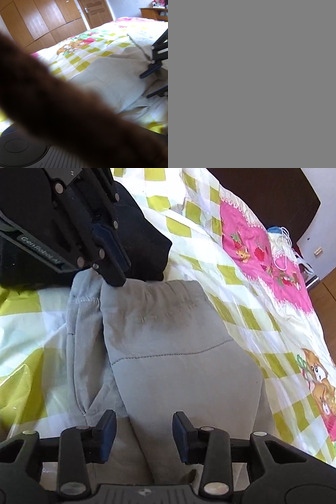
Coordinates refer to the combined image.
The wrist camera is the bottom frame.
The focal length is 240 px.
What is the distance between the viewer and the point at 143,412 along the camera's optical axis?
17.6 cm

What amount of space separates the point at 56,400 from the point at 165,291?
174 millimetres

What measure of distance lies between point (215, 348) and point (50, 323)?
16.6cm

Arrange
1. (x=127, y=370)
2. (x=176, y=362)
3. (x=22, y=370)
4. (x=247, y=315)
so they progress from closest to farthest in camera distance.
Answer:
1. (x=22, y=370)
2. (x=127, y=370)
3. (x=176, y=362)
4. (x=247, y=315)

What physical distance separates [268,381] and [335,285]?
223.0 centimetres

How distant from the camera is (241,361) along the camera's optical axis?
25.6 centimetres

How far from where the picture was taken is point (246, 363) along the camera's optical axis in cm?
25.7

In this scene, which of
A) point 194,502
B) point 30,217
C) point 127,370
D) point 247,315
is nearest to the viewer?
point 194,502

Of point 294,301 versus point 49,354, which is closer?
point 49,354

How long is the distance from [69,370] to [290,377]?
0.445 metres

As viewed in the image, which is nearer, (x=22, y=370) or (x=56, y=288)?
(x=22, y=370)

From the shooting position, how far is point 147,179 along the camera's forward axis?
0.538 m

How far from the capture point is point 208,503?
48 millimetres

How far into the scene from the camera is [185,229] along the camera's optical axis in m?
0.504

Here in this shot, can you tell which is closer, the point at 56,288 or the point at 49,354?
the point at 49,354

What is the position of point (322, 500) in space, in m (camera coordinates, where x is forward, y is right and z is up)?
(0.042, 0.041, -0.040)

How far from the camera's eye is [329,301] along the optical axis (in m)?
1.978

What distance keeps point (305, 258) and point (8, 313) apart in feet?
6.923

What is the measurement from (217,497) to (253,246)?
0.907 m

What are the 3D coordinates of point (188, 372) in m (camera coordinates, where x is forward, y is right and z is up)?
(0.220, 0.019, -0.033)

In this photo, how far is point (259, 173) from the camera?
2.969ft

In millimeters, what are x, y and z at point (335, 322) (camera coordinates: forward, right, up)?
(1906, 1594, 165)

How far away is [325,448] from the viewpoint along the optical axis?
1.306ft
